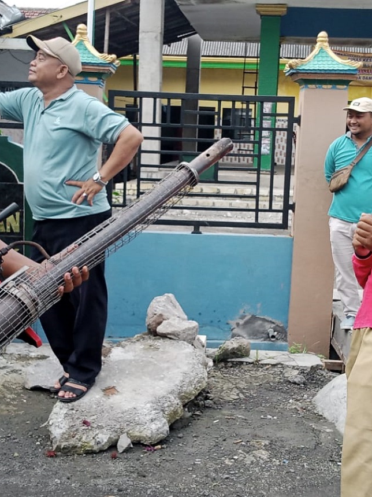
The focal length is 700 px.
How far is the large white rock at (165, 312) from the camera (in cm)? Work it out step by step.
Endpoints: (145, 324), (181, 307)
Actual size ≈ 28.8 cm
Apparent size = √((181 - 145)² + (324 - 307)²) = 40 px
Depth = focal length · actual size / apparent size = 700 · 28.8 / 40 = 504.0 cm
